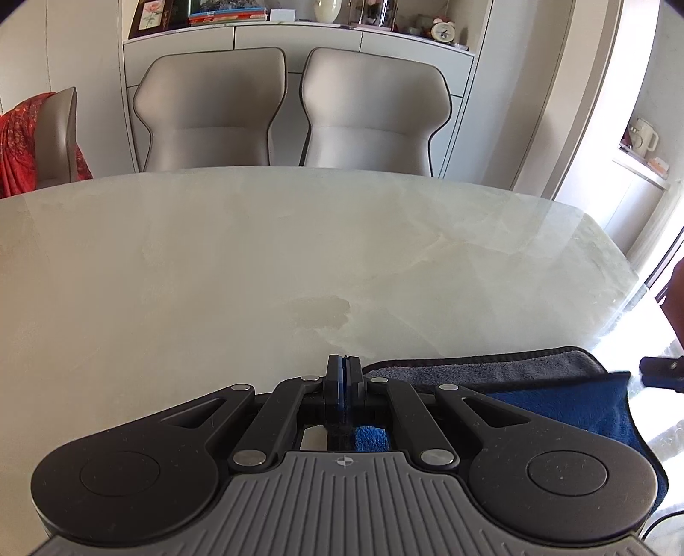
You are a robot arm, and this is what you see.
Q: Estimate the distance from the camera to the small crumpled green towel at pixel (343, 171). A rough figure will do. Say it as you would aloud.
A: no small crumpled green towel in view
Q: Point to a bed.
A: not in this picture
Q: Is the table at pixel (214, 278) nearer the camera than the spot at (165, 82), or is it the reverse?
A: the table at pixel (214, 278)
